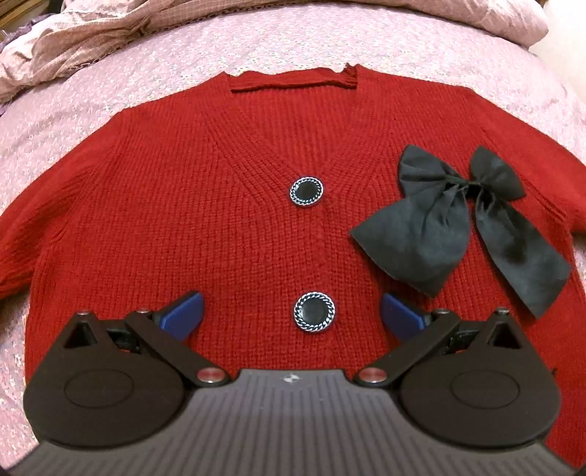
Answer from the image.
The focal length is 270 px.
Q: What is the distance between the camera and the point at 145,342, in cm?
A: Somewhere near 7.1 cm.
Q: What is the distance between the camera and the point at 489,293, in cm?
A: Somewhere near 13.3 cm.
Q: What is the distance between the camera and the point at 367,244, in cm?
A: Somewhere near 14.8 cm.
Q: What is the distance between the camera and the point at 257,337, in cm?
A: Somewhere near 12.9 cm.
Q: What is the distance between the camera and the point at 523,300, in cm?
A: Somewhere near 12.0 cm.
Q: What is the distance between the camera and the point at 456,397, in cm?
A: Somewhere near 4.6 cm.
